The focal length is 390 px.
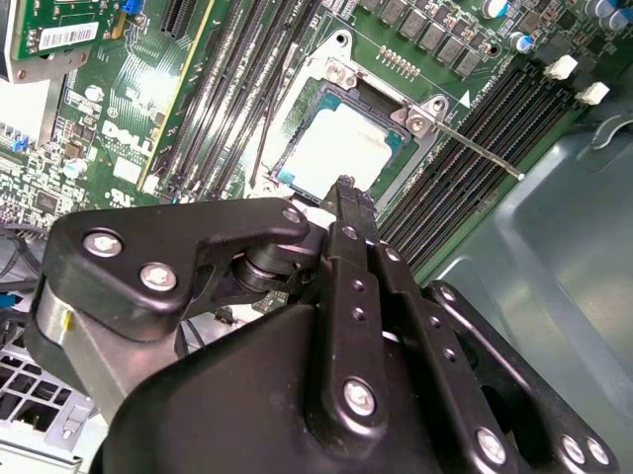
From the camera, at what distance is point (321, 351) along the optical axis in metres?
0.070

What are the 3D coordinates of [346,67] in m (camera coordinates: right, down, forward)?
(0.014, -0.076, 0.178)

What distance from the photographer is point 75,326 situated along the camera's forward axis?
0.068m

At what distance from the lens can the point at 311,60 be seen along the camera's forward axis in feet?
0.591

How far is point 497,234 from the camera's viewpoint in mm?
211

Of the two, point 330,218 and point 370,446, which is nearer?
point 370,446

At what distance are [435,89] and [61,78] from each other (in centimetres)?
18.0

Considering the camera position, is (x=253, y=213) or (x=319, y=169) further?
(x=319, y=169)

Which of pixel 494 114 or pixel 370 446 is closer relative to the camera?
pixel 370 446

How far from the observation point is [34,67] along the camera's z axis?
0.134m

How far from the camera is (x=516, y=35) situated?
0.172 metres

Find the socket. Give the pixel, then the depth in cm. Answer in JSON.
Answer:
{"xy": [420, 117], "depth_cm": 18.7}

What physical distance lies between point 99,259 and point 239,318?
212 millimetres

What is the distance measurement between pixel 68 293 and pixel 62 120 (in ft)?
0.576

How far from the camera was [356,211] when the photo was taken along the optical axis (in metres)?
0.143

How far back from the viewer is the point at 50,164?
21.5cm

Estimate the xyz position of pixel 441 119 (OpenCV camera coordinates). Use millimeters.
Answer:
(63, -57, 193)

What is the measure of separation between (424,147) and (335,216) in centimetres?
8.4
